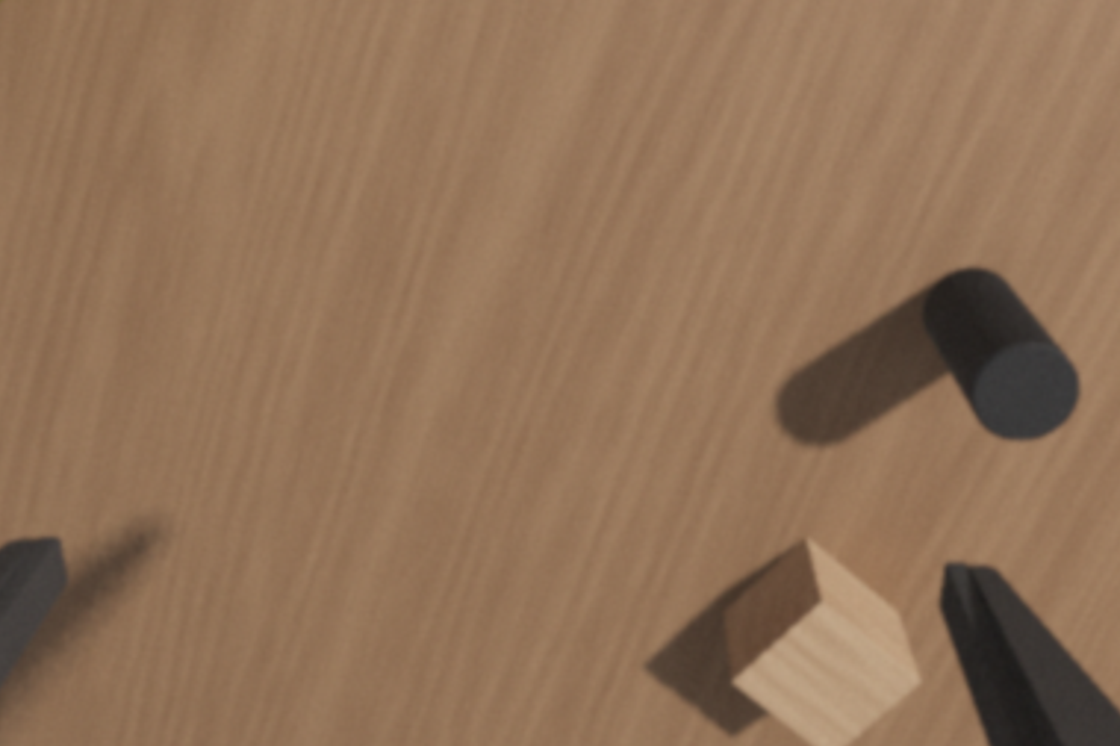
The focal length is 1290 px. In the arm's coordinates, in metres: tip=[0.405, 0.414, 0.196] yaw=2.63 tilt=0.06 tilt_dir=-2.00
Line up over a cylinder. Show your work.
Cylinder: pixel (1000, 355)
Spot straight below the gripper: (573, 131)
Error right in the picture: about 0.093 m
Error up in the picture: about -0.034 m
Picture right, in the arm's axes = (cos(yaw), sin(yaw)) = (cos(2.63), sin(2.63)) = (-0.872, 0.490)
Picture up, in the arm's axes = (-sin(yaw), cos(yaw)) = (-0.490, -0.872)
Move = error right * picture right + error up * picture up = 0.093 * (-0.872, 0.490) + (-0.034) * (-0.490, -0.872) = (-0.064, 0.075) m
Target = tip + move = (0.405, 0.414) + (-0.064, 0.075) = (0.341, 0.489) m
Distance to move = sqrt((-0.064)^2 + 0.075^2) = 0.099 m
Lined up to begin with (within 0.02 m)? 0.099 >= 0.02, so no
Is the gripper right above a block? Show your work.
Block: pixel (817, 650)
Spot straight below the gripper: (573, 131)
Error right in the picture: about 0.063 m
Error up in the picture: about -0.122 m
Picture right, in the arm's axes = (cos(yaw), sin(yaw)) = (cos(2.63), sin(2.63)) = (-0.872, 0.490)
Picture up, in the arm's axes = (-sin(yaw), cos(yaw)) = (-0.490, -0.872)
Move = error right * picture right + error up * picture up = 0.063 * (-0.872, 0.490) + (-0.122) * (-0.490, -0.872) = (0.005, 0.137) m
Target = tip + move = (0.405, 0.414) + (0.005, 0.137) = (0.410, 0.551) m
Distance to move = sqrt(0.005^2 + 0.137^2) = 0.137 m
Lined up (within 0.02 m)? 0.137 >= 0.02, so no
